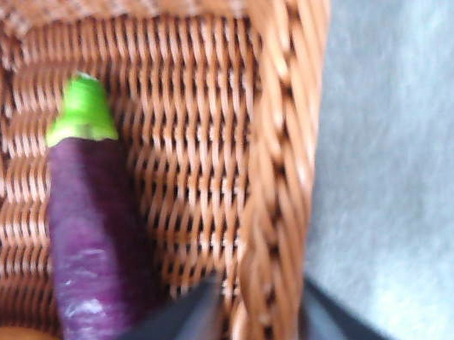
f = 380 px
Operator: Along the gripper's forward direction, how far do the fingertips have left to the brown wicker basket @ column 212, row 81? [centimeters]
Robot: About 5.1 centimeters along the axis.
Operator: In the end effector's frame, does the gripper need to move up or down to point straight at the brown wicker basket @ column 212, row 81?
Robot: It's up in the gripper's frame.
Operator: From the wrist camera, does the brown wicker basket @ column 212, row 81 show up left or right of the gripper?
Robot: My answer: left.
